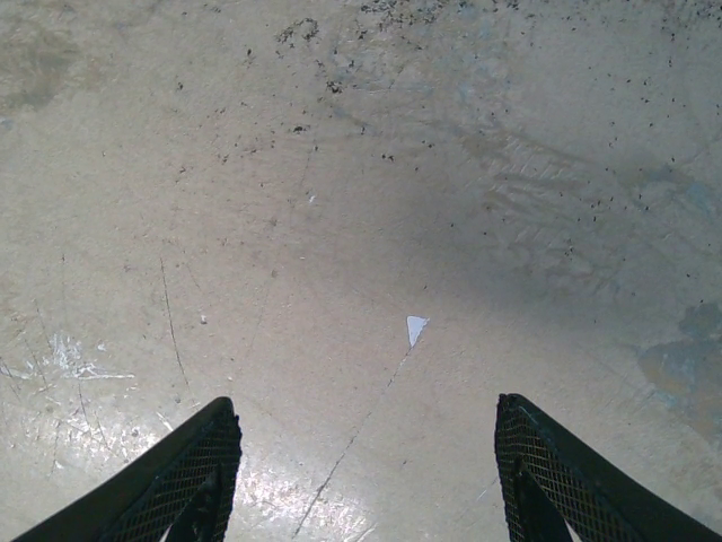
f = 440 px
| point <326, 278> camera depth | 205 mm |
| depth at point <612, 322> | 202 mm |
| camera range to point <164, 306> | 205 mm |
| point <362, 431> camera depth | 201 mm |
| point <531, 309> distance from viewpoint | 203 mm |
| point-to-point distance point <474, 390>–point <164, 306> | 149 mm |
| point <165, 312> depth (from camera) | 205 mm |
